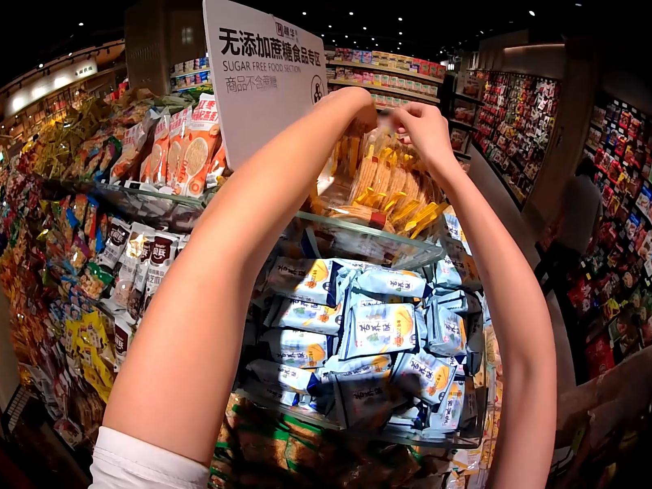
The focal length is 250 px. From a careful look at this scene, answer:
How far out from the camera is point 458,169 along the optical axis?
0.747ft

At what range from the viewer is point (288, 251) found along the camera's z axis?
295mm

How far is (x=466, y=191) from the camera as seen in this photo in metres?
0.219

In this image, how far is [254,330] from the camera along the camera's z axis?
278 mm

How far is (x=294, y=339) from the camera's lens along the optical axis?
0.258m

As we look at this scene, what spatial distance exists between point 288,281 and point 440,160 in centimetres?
20.4

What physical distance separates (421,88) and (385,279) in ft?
8.359

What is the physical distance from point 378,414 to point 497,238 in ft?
0.726

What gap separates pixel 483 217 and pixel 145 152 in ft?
1.744

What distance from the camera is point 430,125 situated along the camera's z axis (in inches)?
9.74

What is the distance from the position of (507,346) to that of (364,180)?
0.784ft

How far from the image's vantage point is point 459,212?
0.231m

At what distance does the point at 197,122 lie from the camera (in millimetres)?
284

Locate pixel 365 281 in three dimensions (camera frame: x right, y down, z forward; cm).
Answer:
(4.0, 3.7, 24.8)

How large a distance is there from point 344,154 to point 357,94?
0.454 feet

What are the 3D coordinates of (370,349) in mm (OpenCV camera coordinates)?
(45, 102, 227)

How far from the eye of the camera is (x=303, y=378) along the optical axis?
0.787 ft

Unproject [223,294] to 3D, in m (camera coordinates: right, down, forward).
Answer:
(-0.052, 0.026, 0.119)
